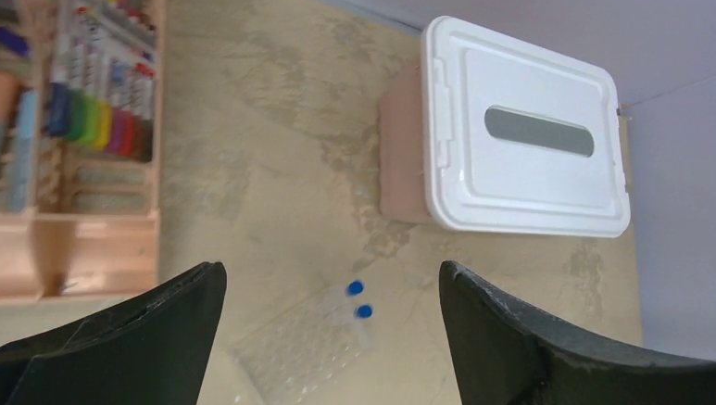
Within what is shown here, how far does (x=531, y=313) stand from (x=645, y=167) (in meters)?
0.84

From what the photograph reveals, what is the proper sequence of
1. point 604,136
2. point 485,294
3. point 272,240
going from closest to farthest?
point 485,294 < point 272,240 < point 604,136

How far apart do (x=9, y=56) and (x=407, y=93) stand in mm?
377

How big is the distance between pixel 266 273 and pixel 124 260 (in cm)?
13.7

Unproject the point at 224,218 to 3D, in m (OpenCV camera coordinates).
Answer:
(-0.141, 0.017, 0.419)

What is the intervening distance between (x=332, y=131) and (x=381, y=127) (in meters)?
0.06

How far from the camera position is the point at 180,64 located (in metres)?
0.42

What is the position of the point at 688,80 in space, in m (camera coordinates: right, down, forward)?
(0.582, -0.215, 0.702)

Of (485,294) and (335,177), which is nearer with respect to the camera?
(485,294)

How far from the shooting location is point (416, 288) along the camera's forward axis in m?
0.51

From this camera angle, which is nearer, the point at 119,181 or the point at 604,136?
the point at 119,181

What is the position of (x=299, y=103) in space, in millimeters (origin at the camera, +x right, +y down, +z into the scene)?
(-70, -119, 477)

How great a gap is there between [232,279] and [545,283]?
46.8 centimetres

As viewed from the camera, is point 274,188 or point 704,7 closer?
point 274,188

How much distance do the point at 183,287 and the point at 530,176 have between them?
37.9cm

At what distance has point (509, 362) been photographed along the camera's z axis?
0.09 m

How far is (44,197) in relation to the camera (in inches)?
12.03

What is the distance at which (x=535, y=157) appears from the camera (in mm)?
417

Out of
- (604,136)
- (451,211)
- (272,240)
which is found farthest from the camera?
(604,136)

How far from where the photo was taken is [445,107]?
1.233 ft

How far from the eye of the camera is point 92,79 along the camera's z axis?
0.33m

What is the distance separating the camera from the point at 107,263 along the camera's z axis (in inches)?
14.32

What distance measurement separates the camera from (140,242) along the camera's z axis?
37.9cm
